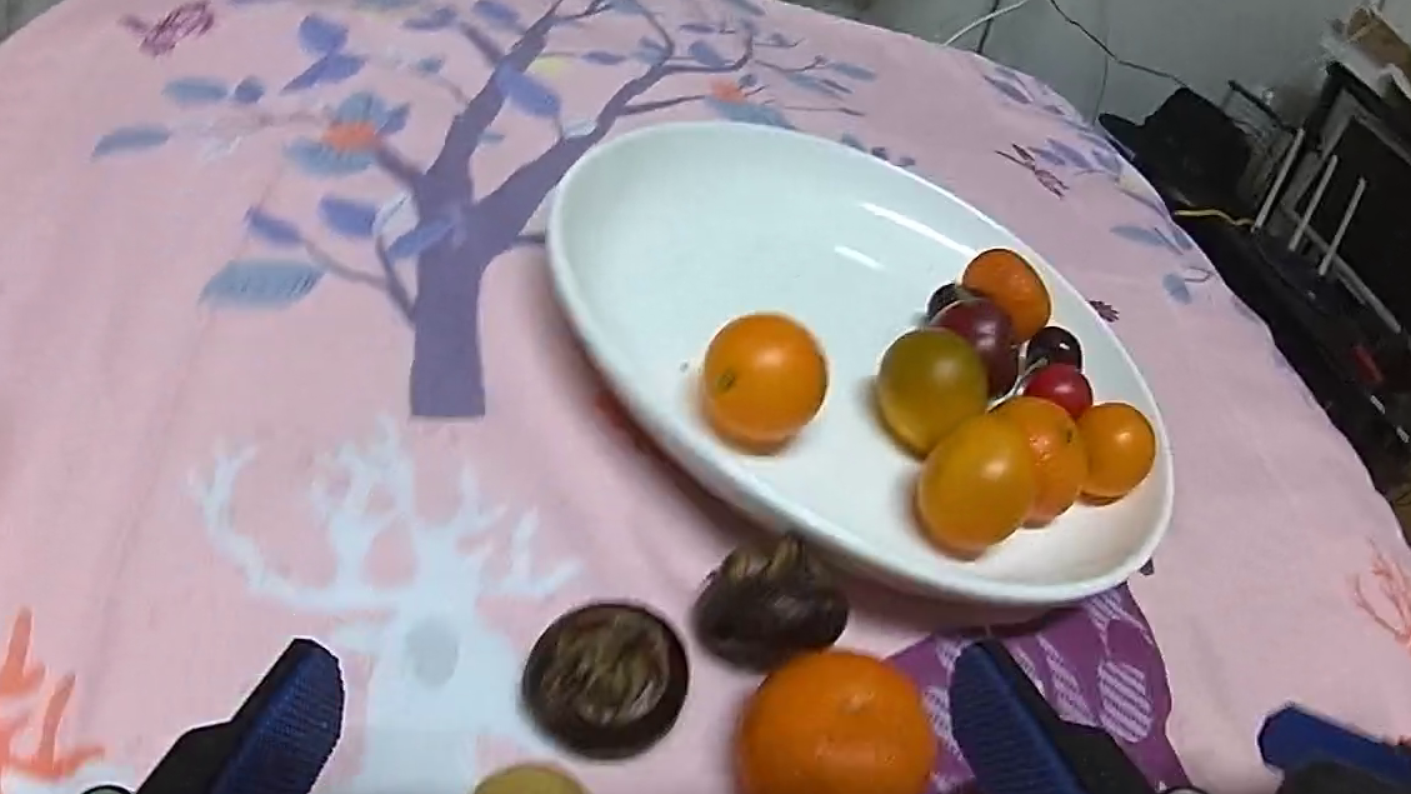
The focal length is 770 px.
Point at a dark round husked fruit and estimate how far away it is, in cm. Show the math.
Location: (609, 667)
Endpoints: (531, 652), (682, 706)
Size in the image = √((682 − 531)² + (706 − 652)²) = 160 px
Physical size ≈ 3.6 cm
Distance from the camera = focal length × physical size ÷ size in the image = 770 × 3.6 ÷ 160 = 17.3 cm
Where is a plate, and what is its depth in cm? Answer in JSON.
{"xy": [679, 226], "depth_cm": 30.6}
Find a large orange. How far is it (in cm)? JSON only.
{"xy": [831, 735], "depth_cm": 14.9}
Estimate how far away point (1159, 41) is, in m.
1.050
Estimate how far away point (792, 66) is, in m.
0.517
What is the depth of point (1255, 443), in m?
0.330
